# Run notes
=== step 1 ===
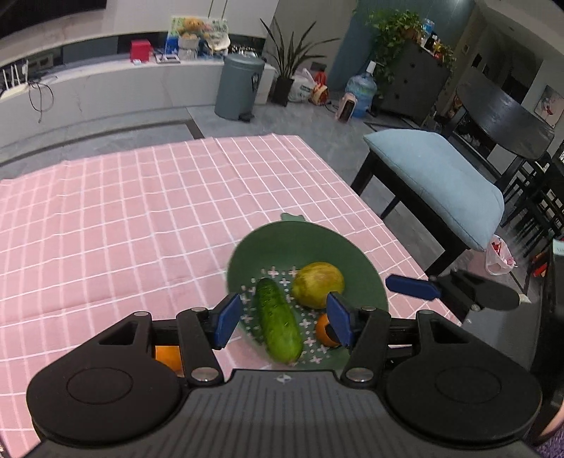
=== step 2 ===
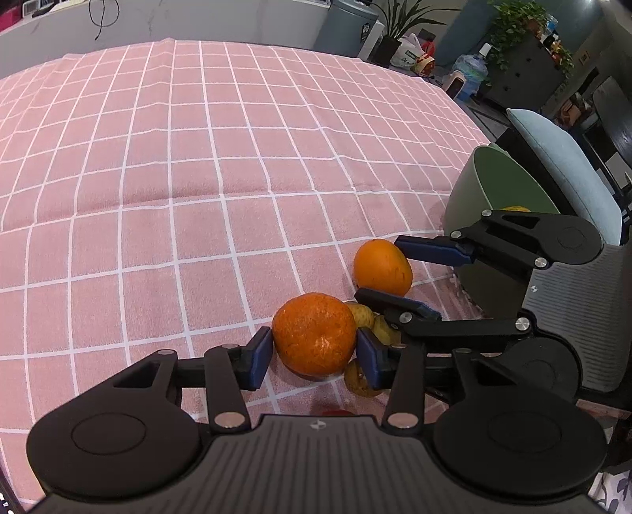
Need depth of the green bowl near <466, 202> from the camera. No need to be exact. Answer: 8 inches.
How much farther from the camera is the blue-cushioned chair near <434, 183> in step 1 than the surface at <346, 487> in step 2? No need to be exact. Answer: 20 inches.
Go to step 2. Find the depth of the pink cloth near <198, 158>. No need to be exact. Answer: 7 inches.
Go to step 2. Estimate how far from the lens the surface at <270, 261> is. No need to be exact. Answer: 7 inches.
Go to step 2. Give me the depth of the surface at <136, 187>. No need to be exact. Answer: 6 inches.
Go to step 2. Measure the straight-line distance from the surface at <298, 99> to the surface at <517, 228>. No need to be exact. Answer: 9 inches.
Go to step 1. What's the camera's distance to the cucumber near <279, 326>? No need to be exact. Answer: 9 inches.
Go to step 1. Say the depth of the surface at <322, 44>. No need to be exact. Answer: 69 inches.
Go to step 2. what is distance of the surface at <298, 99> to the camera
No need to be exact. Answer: 11 inches.
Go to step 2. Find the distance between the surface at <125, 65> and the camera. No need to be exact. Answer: 9 inches.
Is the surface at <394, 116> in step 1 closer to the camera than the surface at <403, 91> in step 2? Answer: Nope.
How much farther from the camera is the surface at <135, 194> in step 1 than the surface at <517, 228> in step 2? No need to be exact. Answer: 9 inches.
